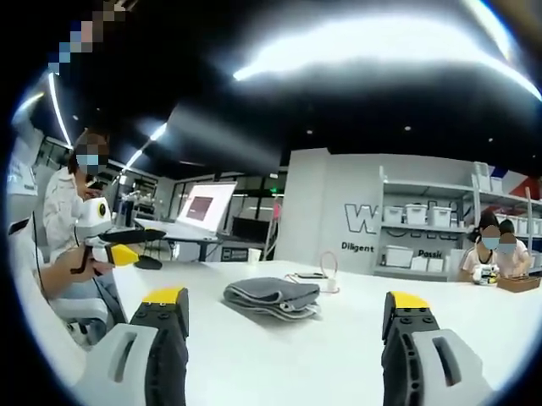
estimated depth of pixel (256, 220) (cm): 397.3
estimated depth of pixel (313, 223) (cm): 282.5
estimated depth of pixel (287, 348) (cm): 23.3
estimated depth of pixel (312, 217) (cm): 285.8
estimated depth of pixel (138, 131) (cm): 300.6
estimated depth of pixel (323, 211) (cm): 299.6
